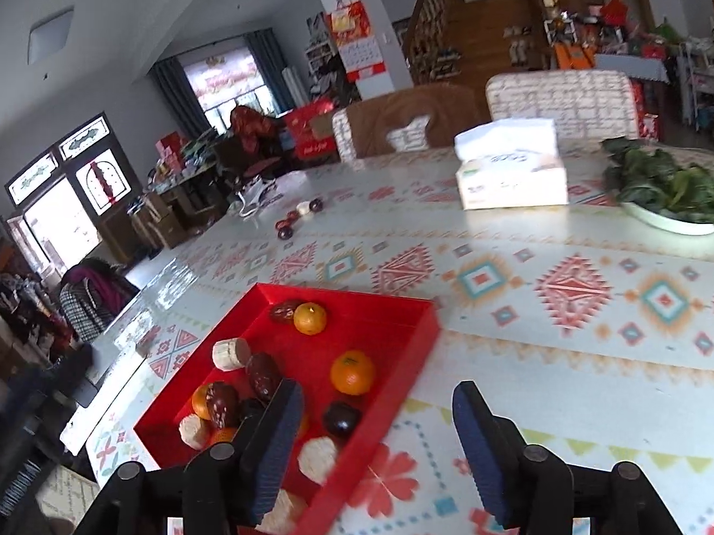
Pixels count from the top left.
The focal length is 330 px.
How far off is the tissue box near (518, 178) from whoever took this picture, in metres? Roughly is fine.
0.36 metres
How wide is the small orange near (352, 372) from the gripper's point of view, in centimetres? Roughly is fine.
3 centimetres
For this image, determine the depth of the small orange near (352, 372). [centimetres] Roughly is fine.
24 centimetres
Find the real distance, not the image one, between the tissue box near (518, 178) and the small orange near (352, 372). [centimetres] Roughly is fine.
30 centimetres
